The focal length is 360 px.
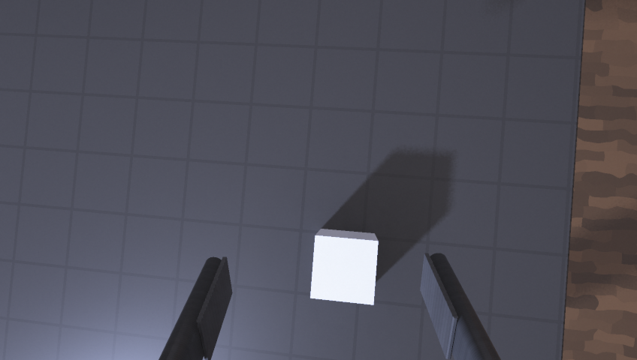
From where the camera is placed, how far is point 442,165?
0.250 metres

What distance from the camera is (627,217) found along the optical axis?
3.020ft

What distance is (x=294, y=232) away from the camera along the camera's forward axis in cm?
25.9

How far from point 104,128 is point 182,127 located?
6.4 cm

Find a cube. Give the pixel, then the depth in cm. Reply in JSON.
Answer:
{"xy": [344, 266], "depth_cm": 21.6}

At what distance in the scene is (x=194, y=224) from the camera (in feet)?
0.874

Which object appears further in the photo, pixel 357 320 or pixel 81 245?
pixel 81 245

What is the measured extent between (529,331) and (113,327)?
0.300m

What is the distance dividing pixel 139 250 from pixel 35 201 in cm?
9.4

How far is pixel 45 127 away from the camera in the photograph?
0.921ft

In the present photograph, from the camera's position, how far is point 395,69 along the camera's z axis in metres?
0.255

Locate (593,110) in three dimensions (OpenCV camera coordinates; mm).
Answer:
(723, -183, 936)

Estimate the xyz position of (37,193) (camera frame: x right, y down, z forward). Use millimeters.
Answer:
(-221, 10, 280)

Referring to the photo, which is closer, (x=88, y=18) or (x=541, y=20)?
(x=541, y=20)

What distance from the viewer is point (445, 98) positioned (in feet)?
0.825

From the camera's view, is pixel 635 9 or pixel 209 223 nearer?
pixel 209 223

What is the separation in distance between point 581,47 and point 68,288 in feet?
1.357

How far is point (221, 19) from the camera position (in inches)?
10.60
